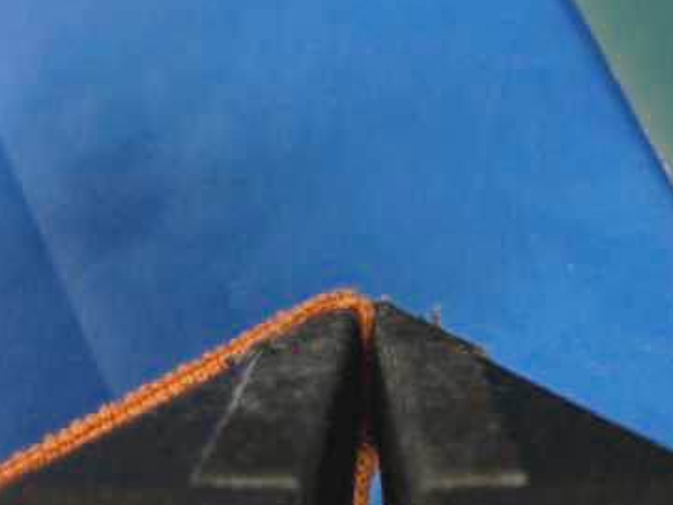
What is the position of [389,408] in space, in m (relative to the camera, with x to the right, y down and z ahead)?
(0.005, 0.015, 0.114)

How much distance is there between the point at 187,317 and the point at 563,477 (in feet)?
0.80

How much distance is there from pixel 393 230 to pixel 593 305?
59 millimetres

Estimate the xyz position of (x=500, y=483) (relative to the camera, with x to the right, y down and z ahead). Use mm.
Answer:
(12, 16, 86)

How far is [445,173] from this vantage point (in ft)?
1.14

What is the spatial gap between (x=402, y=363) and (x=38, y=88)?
0.25 meters

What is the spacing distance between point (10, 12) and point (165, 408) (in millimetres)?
272

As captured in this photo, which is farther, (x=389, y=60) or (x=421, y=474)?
(x=389, y=60)

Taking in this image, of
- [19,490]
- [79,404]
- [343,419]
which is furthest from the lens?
[79,404]

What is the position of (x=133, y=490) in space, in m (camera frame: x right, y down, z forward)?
(-0.014, 0.017, 0.085)

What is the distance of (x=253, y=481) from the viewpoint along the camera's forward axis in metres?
0.09

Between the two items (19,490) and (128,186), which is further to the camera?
(128,186)

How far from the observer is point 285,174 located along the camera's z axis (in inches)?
13.47

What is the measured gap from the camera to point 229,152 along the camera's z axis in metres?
0.34

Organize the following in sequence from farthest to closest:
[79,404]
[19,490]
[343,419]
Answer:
[79,404] > [343,419] > [19,490]

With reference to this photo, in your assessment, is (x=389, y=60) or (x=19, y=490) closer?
(x=19, y=490)

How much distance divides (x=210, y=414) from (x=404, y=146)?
251 millimetres

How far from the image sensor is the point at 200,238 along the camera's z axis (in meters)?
0.33

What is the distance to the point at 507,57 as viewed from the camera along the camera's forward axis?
36.3 centimetres

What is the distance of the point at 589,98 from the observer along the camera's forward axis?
1.184ft

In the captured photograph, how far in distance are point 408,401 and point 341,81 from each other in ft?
0.83

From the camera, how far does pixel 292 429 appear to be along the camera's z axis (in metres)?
0.10

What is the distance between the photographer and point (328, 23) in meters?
0.36
